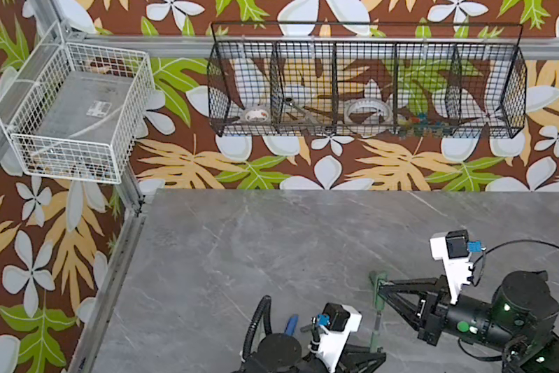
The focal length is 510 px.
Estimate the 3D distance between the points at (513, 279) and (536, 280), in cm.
2.7
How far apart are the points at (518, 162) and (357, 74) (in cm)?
45.0
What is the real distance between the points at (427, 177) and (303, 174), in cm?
29.4
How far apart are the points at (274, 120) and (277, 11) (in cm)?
18.9
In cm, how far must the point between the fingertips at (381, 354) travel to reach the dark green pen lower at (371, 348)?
3.2
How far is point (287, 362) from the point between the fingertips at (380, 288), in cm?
17.5
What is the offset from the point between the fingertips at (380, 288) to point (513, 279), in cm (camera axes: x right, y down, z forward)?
15.4, -1.9, -10.9
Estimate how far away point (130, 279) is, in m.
1.091
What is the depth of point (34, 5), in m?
0.871
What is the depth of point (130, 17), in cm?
91.8
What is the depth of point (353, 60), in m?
0.961
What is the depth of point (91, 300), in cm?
109.6
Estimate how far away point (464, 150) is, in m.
1.166
